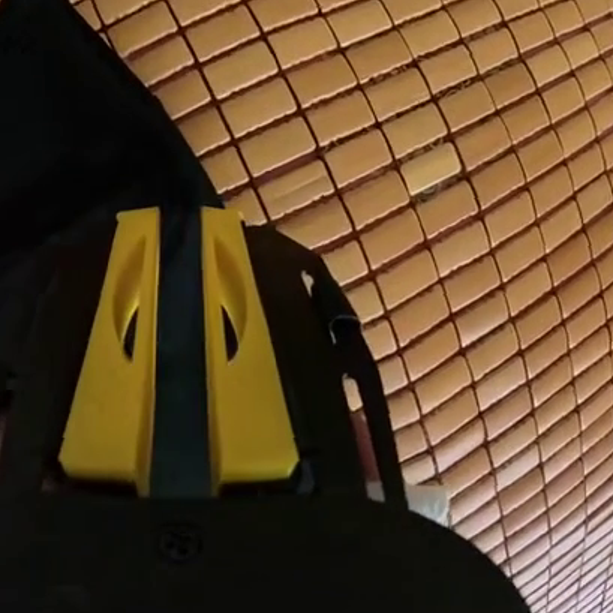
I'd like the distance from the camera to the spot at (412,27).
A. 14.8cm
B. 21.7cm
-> B.
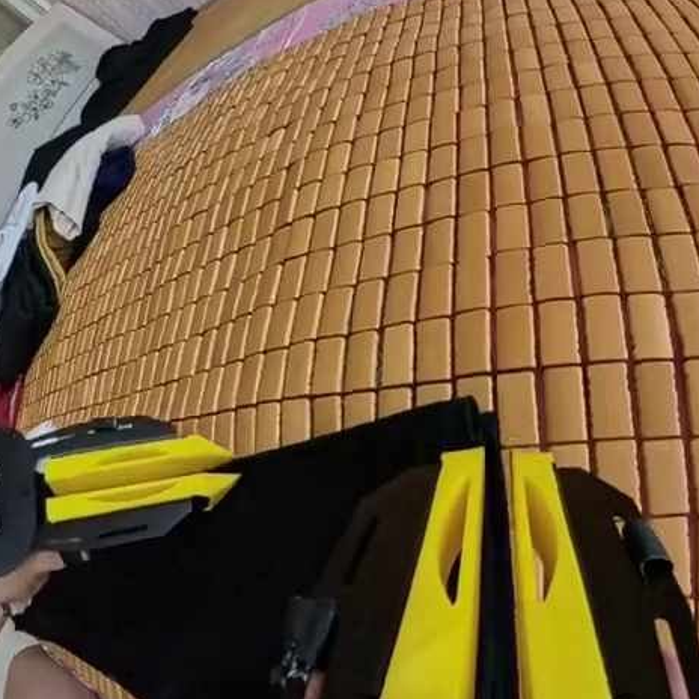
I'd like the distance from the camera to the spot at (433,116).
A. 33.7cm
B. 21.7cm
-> A.
